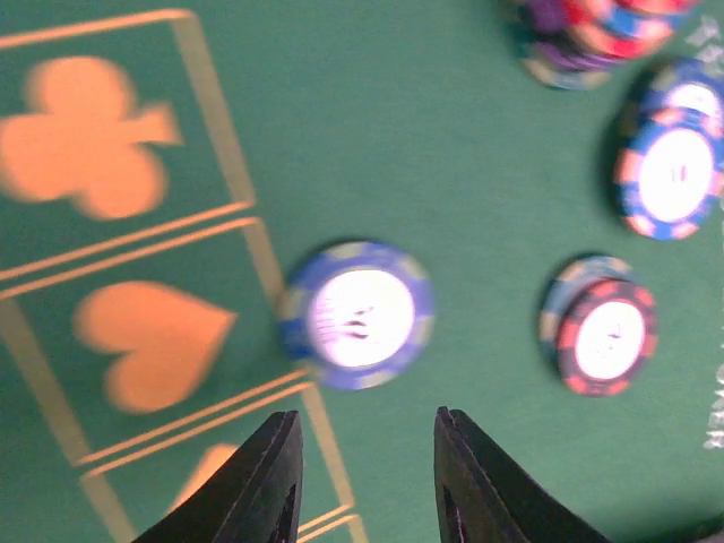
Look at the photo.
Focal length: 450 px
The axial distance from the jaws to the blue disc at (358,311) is 29 mm.
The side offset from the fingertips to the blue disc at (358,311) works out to 3 mm to the left.
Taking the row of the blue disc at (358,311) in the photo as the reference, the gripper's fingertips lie below it.
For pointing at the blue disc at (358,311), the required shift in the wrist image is up.
